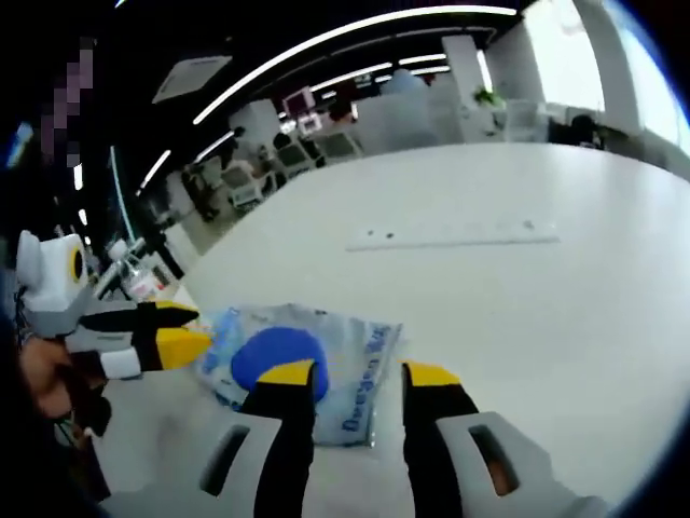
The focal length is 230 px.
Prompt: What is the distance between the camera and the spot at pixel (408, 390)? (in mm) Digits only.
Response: 82

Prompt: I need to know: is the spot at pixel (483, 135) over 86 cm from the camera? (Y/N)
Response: Y

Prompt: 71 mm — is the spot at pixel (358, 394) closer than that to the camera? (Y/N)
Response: N

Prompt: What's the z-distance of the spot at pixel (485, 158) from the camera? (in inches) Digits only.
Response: 19.2

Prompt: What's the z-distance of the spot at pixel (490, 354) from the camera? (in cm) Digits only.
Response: 14.5

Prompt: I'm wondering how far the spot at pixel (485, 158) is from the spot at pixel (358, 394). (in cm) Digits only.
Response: 61.3

